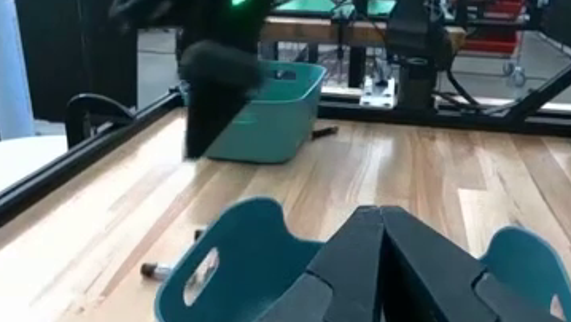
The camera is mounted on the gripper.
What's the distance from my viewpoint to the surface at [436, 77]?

approximately 74.3 cm

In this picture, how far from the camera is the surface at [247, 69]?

approximately 35.7 cm

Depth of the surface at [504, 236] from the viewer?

approximately 32.5 cm

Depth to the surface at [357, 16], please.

approximately 187.2 cm

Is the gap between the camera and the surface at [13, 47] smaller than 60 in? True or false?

false

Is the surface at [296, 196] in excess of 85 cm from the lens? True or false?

false

